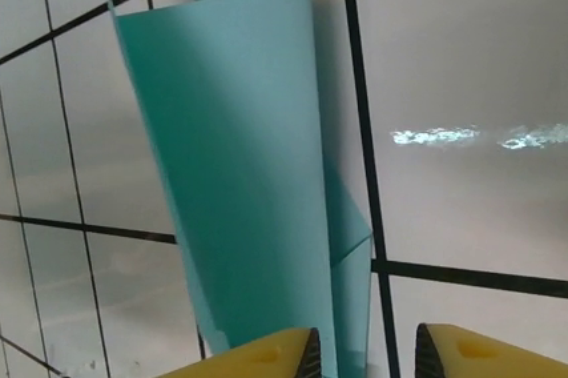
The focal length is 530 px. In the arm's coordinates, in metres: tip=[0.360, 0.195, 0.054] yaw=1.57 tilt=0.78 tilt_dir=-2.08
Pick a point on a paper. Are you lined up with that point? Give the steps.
Paper: at (273, 233)
Where the gripper would land if it went straight down: (482, 288)
Error right in the picture ≈ -0.063 m
Error up in the picture ≈ 0.005 m
Picture right, in the arm's axes = (cos(yaw), sin(yaw)) = (cos(1.57), sin(1.57)) = (0.001, 1.000)
Picture up, in the arm's axes = (-sin(yaw), cos(yaw)) = (-1.000, 0.001)
Move = error right * picture right + error up * picture up = -0.063 * (0.001, 1.000) + 0.005 * (-1.000, 0.001) = (-0.005, -0.063) m
Target = tip + move = (0.360, 0.195) + (-0.005, -0.063) = (0.355, 0.132) m
Distance to move = sqrt((-0.005)^2 + (-0.063)^2) = 0.063 m
Lined up (within 0.02 m)? 0.063 >= 0.02, so no
